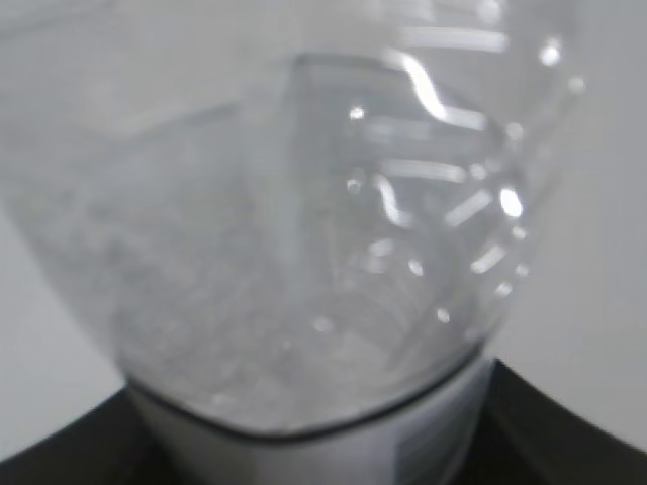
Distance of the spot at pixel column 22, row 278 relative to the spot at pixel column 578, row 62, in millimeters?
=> About 400mm apart.
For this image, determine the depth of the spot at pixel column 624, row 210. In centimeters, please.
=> 28.9cm.
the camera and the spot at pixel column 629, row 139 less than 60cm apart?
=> yes
